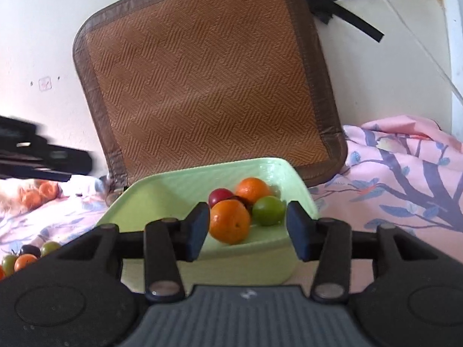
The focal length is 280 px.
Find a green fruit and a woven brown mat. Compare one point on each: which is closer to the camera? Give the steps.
Green fruit: at (269, 210), depth ≈ 25.5 cm
Woven brown mat: at (208, 78), depth ≈ 40.2 cm
Comparison: 25.5 < 40.2
Closer: green fruit
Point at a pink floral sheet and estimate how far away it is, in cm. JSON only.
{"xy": [422, 194], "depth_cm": 25.9}
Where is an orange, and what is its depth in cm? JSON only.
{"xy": [230, 221], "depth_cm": 22.7}
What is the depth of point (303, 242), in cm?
9.2
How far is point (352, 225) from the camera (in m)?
0.238
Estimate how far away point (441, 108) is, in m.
0.423
